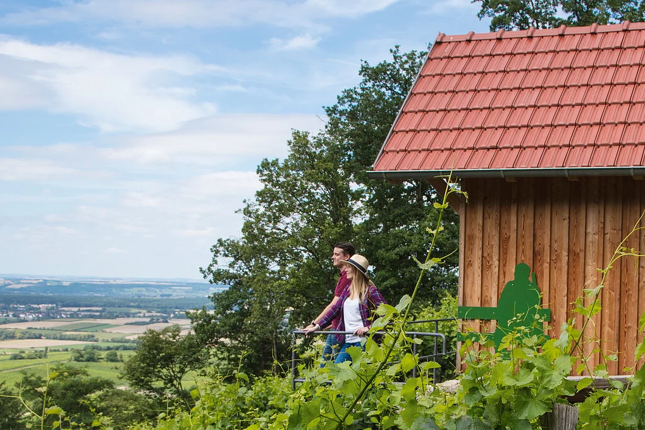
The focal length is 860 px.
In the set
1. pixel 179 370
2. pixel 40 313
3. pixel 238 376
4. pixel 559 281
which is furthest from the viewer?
pixel 40 313

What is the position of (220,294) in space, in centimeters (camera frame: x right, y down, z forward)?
(-354, 287, 3083)

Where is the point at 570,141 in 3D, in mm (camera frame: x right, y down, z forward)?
(2566, -764, 8742)

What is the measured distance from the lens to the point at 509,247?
901 cm

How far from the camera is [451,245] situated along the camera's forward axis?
25298mm

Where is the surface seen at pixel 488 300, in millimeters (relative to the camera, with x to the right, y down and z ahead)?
(1777, 901, 8978)

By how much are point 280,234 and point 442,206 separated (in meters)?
28.8

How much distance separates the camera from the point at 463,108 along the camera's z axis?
386 inches

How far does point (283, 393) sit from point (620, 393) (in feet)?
4.52

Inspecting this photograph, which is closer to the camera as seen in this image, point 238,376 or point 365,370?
point 365,370

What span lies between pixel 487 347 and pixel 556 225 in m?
6.44

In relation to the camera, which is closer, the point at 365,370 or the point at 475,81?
the point at 365,370

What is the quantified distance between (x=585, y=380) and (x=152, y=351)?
31.5m

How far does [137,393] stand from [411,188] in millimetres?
12789

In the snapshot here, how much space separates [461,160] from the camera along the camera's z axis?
904 cm

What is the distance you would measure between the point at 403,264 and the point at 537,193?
61.8 feet

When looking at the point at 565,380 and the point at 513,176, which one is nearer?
the point at 565,380

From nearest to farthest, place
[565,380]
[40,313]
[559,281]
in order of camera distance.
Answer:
1. [565,380]
2. [559,281]
3. [40,313]

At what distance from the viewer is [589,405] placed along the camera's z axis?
2.67m

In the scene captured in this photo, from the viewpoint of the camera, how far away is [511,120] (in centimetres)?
938

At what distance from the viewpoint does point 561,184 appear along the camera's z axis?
349 inches

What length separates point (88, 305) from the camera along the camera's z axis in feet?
254

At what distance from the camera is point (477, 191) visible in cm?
921
